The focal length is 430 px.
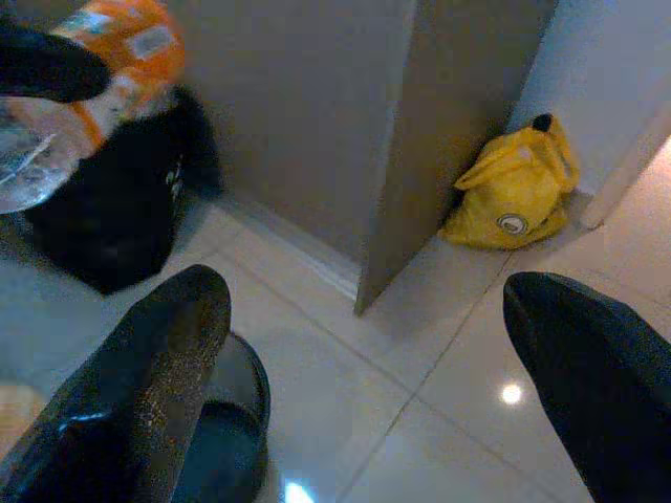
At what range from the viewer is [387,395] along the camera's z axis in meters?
0.814

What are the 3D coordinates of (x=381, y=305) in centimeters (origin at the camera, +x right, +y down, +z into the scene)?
(9.9, 12.7, 92.7)

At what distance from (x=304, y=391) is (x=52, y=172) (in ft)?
2.180

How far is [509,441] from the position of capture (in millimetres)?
763

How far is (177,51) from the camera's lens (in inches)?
11.38

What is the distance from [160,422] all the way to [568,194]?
46.72 inches

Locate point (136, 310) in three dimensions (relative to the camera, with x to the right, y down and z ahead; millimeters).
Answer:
(-35, 11, 75)

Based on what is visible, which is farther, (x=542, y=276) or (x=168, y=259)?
(x=168, y=259)

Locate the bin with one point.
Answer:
(238, 414)

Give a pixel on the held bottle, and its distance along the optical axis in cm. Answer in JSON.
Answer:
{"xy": [110, 59], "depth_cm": 24.5}

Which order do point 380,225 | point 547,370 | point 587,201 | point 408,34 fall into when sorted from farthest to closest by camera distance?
point 587,201 → point 380,225 → point 408,34 → point 547,370

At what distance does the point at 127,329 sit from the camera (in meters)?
0.070

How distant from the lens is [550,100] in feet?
3.190

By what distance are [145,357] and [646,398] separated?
0.247 ft

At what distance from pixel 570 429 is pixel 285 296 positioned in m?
0.872

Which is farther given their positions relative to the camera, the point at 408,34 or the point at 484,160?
the point at 484,160

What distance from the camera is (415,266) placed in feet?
3.261

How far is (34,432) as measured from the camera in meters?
0.056

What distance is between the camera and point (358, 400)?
807 mm
